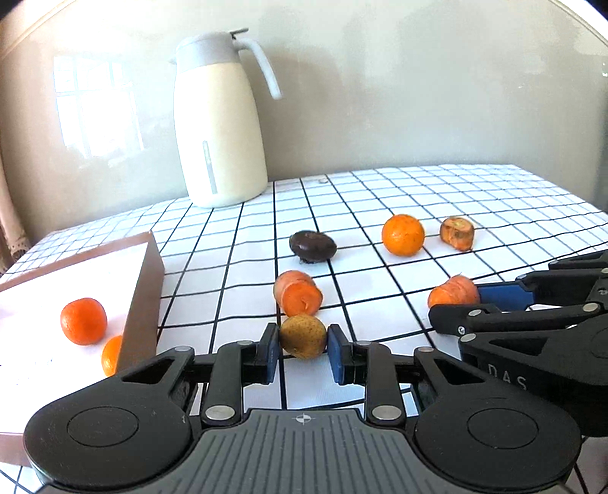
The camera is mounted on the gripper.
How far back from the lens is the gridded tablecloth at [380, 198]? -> 14.7 inches.
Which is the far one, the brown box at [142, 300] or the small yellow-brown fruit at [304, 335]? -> The brown box.
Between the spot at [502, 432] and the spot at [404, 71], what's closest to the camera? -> The spot at [502, 432].
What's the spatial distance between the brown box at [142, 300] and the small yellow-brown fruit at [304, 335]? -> 4.7 inches.
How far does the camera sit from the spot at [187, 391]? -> 3.2 inches.
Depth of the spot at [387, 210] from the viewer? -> 13.2 inches.
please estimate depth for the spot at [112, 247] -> 9.3 inches.
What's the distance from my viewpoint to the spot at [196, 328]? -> 7.7 inches.
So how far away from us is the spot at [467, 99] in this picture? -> 17.9 inches.
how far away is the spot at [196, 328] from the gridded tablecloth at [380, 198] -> 11.4 inches.
